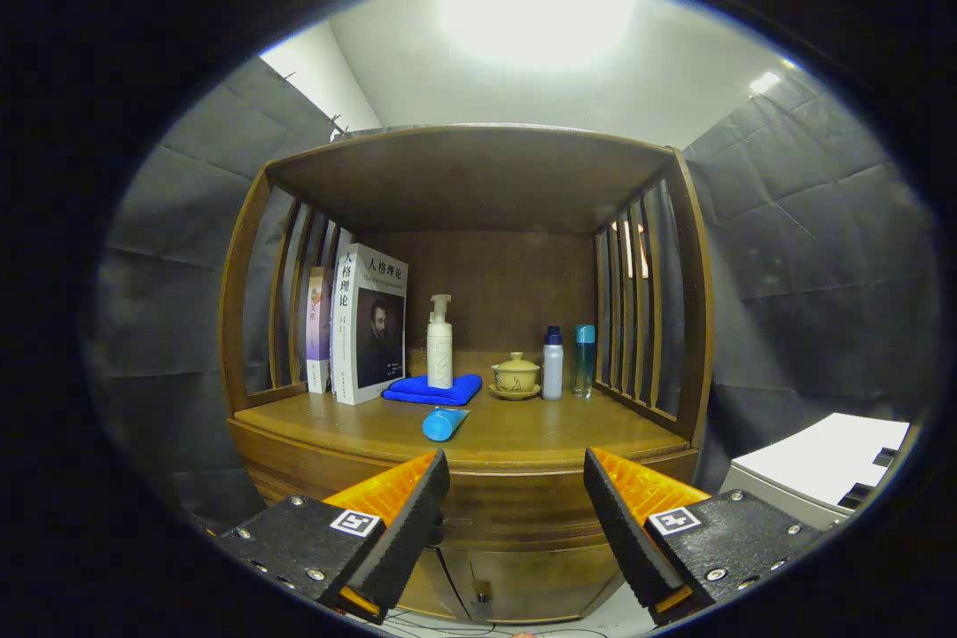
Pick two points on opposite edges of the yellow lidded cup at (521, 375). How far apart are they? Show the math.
Physical size ≈ 7.0 cm
Edges: (494, 375), (537, 375)
Size in pixels = 537 - 494 = 43 px
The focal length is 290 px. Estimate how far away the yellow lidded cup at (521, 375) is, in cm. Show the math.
Depth = focal length × physical size / size in pixels = 290 × 7.0 / 43 = 47.2 cm
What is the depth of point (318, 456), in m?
0.21
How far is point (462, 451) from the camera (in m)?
0.26
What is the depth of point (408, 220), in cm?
50.5
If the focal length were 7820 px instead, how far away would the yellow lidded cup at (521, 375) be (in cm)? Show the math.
Depth = focal length × physical size / size in pixels = 7820 × 7.0 / 43 = 1273.0 cm
